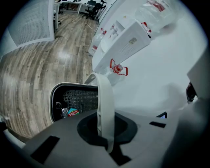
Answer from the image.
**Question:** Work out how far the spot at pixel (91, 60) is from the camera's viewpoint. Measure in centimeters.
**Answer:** 89.0 cm

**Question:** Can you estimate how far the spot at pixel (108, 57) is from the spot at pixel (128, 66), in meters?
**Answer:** 0.261 m

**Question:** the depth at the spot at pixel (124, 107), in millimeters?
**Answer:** 574 mm

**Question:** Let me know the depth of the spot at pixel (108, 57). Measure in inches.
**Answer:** 20.8 in

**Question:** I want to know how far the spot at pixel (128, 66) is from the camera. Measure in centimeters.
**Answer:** 55.9 cm

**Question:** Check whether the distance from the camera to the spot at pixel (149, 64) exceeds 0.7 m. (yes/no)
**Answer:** no

